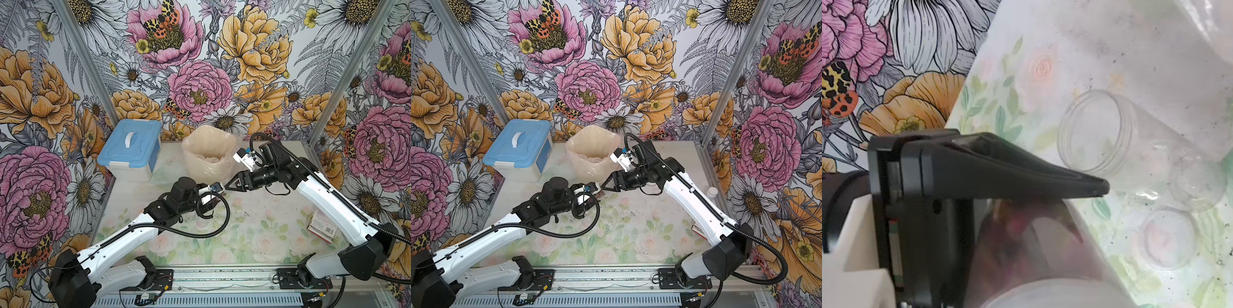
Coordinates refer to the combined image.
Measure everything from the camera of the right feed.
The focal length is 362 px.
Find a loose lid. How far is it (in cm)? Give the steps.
Position in the image: (1166, 237)
Edge pixels: (1136, 240), (1196, 238)
Apparent span = sqrt((1196 - 1136)**2 + (240 - 238)**2) = 60 px
Physical span ~ 6.0 cm
Depth = focal length * physical span / apparent span = 362 * 6.0 / 60 = 36.2 cm
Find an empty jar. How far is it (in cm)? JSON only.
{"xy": [1095, 134], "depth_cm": 22.6}
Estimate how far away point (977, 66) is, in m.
0.633
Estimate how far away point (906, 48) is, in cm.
61.5
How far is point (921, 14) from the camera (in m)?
0.599
